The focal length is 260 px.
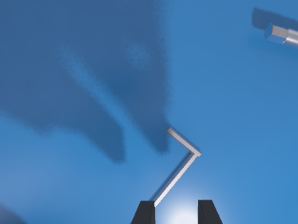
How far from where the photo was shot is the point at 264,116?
0.157m

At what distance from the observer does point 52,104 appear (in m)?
0.145

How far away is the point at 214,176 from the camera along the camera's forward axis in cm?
15.7

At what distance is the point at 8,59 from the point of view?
0.142 meters

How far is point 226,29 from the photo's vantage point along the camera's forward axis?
0.151 meters

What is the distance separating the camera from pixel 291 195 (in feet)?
0.539

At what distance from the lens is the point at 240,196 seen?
0.160 m

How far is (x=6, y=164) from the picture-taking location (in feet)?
0.477
